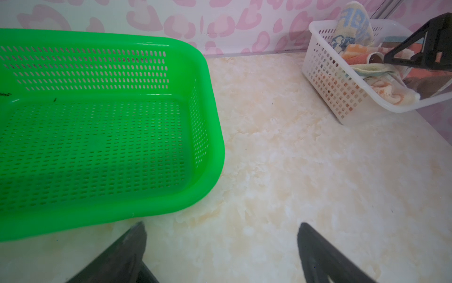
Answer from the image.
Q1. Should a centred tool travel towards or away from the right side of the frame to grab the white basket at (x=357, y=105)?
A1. Towards

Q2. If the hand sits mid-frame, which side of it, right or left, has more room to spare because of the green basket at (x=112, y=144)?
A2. Right

